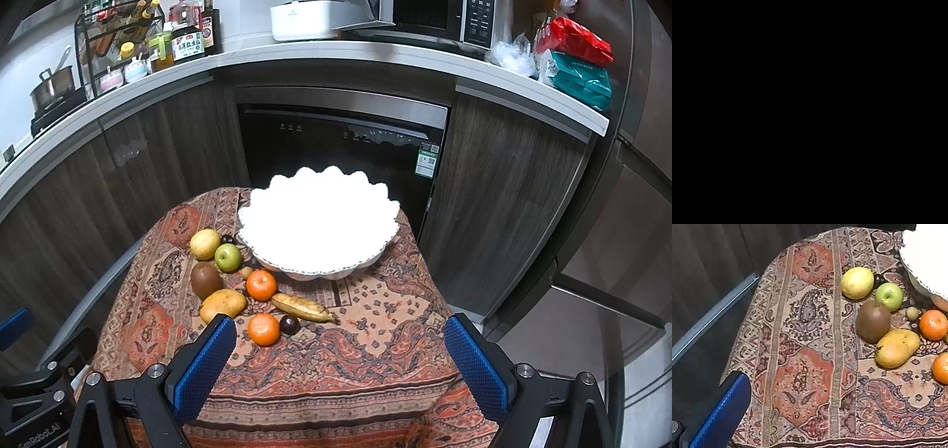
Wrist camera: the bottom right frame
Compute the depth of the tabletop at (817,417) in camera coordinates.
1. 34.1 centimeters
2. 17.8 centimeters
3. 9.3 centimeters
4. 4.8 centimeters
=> 1.
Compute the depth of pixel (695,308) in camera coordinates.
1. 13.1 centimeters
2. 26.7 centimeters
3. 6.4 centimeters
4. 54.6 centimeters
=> 4.
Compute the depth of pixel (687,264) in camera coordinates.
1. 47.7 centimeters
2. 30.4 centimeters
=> 1.
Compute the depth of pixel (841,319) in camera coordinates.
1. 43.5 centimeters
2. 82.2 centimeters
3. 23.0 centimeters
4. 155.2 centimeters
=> 1.
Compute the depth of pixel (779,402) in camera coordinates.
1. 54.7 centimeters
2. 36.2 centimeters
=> 2.
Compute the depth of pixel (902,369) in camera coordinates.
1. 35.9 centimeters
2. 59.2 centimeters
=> 1.
